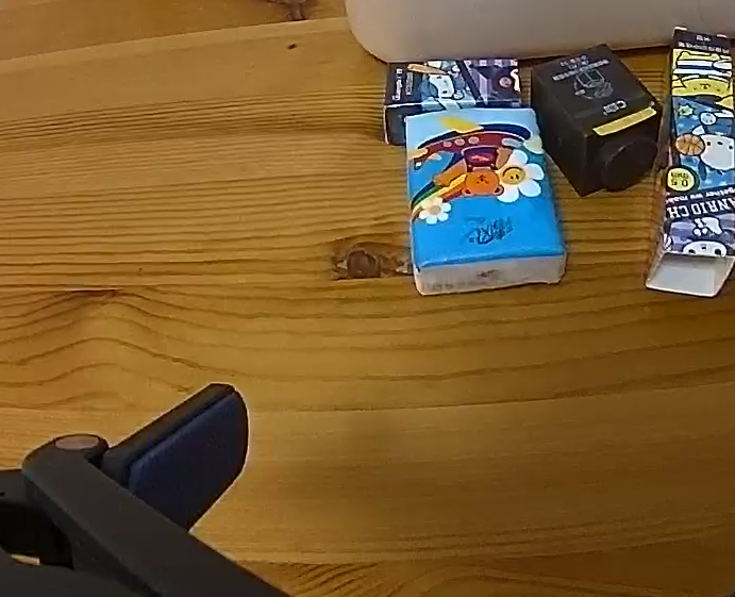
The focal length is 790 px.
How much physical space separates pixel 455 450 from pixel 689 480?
0.07m

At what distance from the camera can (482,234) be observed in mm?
244

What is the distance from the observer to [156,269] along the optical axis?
28.5 centimetres

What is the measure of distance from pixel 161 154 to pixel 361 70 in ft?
0.30

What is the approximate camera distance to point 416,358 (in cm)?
24.9

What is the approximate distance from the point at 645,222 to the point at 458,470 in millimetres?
109

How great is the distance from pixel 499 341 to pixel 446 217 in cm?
4.2

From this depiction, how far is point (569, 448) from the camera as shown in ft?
0.73

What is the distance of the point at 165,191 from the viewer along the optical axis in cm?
30.6

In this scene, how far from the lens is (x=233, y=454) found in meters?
0.14

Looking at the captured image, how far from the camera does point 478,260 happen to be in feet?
0.80

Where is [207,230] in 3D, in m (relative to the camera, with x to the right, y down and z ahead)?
(-0.060, -0.024, 0.291)

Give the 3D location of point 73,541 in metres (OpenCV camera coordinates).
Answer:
(-0.035, 0.028, 0.085)

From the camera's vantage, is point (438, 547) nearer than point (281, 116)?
Yes

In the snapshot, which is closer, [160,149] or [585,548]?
[585,548]

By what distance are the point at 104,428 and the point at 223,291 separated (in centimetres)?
6.4

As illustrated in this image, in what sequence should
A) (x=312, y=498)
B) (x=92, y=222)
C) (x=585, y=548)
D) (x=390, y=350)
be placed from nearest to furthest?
1. (x=585, y=548)
2. (x=312, y=498)
3. (x=390, y=350)
4. (x=92, y=222)

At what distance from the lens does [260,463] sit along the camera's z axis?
9.35 inches

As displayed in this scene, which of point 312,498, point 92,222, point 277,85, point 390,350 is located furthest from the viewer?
point 277,85

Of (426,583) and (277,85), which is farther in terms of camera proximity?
(277,85)

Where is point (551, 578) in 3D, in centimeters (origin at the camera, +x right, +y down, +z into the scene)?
(4.7, 7.8, 20.5)

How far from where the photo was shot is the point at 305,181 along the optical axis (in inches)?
11.69
